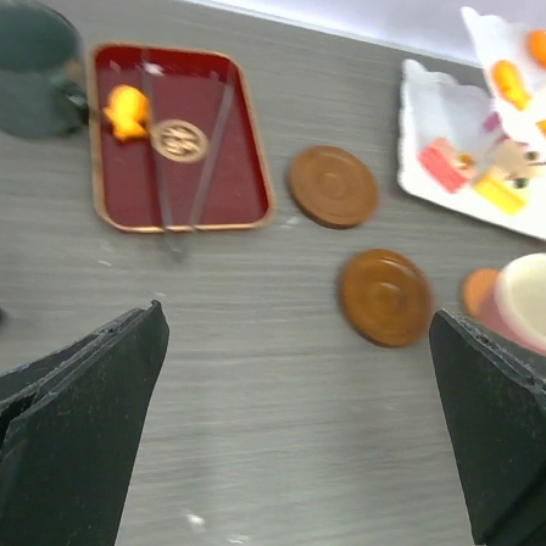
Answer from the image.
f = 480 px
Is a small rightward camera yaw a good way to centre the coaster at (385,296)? yes
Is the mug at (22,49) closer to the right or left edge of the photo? left
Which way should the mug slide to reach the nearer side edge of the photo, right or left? left
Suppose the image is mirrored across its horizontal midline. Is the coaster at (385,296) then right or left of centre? right
